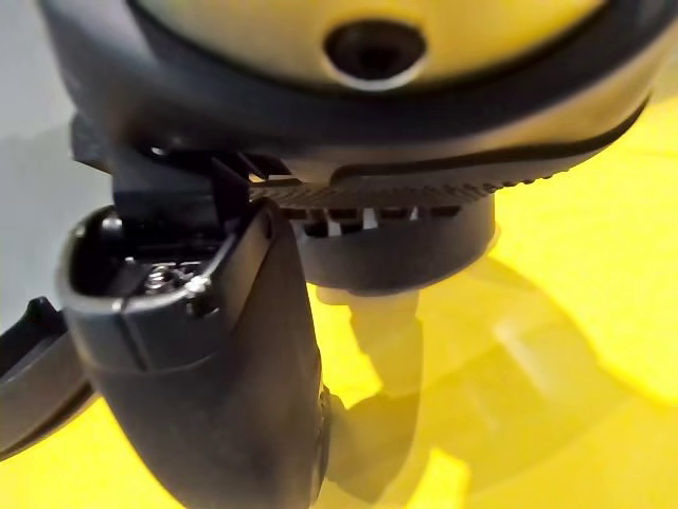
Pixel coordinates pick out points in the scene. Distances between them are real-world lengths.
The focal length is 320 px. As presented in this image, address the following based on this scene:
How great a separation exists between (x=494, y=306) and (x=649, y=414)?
54 mm

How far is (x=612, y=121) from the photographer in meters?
0.060

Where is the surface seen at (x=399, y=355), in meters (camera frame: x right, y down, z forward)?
(0.021, 0.037, 0.124)

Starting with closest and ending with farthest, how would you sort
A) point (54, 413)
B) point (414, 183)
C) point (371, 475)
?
point (414, 183) → point (371, 475) → point (54, 413)

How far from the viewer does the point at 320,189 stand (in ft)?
0.245

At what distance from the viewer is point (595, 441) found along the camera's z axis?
0.093 m

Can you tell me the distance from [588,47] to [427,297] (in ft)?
0.336

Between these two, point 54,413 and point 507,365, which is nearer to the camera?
point 507,365

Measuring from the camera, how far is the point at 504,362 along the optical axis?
11.4cm

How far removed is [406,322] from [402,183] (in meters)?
0.077

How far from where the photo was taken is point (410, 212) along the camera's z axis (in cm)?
12.2

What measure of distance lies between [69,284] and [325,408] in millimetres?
86

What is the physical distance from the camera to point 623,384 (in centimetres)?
10.1

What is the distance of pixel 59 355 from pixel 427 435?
0.633 feet

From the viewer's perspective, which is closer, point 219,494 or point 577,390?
point 219,494

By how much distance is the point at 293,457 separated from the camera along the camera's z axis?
0.073m

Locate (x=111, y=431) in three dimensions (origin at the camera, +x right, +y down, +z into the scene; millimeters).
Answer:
(-105, 77, 143)

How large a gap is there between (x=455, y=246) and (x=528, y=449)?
2.84 inches

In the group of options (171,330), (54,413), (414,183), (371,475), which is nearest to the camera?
(171,330)

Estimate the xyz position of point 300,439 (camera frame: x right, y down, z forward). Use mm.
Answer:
(-11, 42, 75)

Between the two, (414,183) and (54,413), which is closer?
(414,183)

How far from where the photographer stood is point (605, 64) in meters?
0.049

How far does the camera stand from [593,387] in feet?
0.336
